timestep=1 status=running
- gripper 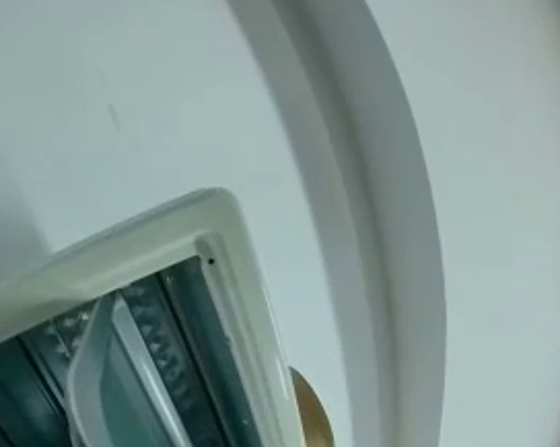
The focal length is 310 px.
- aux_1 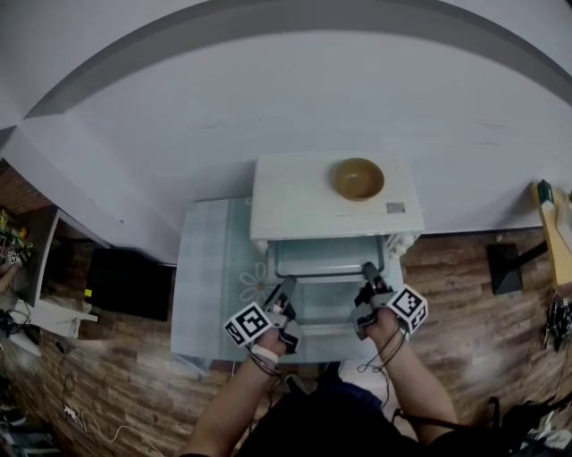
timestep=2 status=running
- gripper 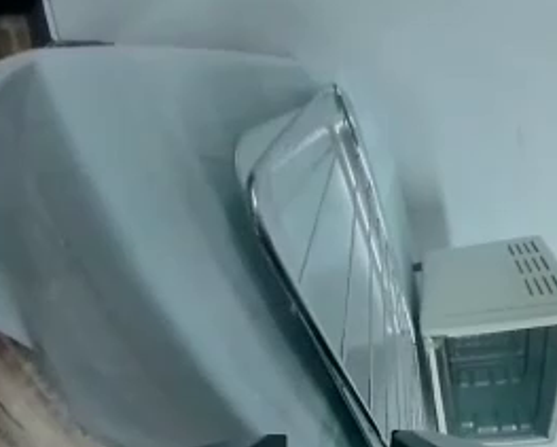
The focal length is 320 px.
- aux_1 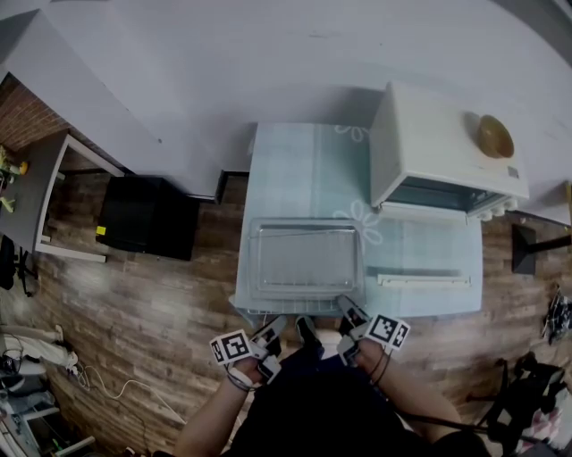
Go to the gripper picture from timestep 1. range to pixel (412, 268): 25.7 inches
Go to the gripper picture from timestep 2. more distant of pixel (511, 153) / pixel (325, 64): pixel (325, 64)
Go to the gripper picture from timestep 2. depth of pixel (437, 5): 21.5 inches
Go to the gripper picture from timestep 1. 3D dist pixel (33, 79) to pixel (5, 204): 8.5 inches
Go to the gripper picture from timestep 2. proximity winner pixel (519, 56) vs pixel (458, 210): pixel (519, 56)
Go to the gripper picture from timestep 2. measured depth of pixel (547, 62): 18.8 inches
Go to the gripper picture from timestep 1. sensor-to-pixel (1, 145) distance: 14.6 inches
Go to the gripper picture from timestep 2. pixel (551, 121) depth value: 19.9 inches
